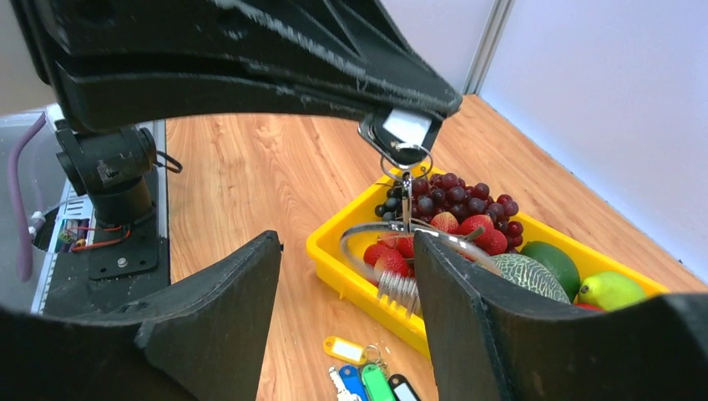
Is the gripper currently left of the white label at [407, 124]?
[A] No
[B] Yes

[B]

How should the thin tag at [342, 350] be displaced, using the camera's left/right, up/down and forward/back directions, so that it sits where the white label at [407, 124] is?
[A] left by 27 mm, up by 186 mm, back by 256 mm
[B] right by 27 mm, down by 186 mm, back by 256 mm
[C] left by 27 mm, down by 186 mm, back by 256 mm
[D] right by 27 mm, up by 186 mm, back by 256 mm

[D]

